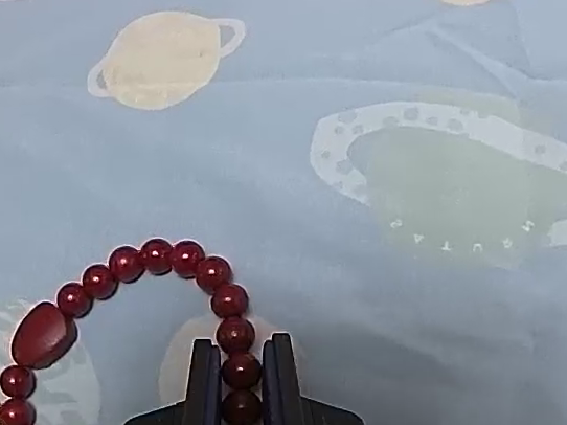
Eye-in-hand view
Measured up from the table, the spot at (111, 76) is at 0 millimetres.
